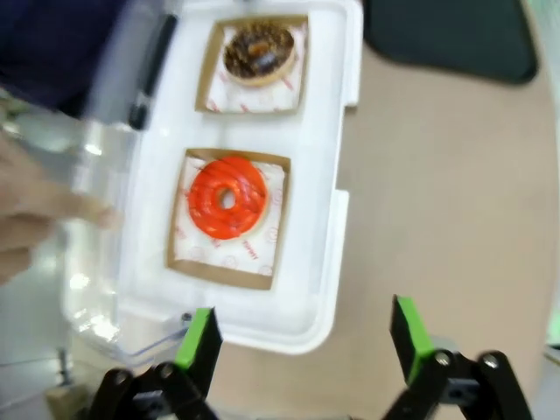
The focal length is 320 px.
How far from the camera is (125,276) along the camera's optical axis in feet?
1.309

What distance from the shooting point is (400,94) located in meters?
0.353

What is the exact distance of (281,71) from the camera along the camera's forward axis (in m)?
0.362

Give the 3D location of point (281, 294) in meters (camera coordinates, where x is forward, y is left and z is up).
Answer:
(0.358, -0.001, -0.092)

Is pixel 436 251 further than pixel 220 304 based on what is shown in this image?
No

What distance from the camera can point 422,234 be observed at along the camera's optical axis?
0.336m

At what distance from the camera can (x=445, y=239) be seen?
12.97 inches

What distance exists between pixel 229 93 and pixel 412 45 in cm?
25.2

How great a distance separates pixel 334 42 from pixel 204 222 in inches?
11.10

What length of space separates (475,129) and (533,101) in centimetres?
11.7

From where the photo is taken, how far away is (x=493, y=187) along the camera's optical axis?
0.321m

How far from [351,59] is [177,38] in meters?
0.267

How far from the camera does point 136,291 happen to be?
392 mm

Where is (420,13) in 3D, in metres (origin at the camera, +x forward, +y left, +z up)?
(0.354, -0.199, 0.285)

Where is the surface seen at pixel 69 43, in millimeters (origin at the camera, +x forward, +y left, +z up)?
(378, 341, 278)

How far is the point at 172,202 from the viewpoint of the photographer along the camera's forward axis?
1.186 ft

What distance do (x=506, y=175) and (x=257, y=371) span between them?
0.392 metres

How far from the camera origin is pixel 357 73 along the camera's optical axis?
0.343 m

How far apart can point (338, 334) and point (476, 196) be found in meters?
0.231
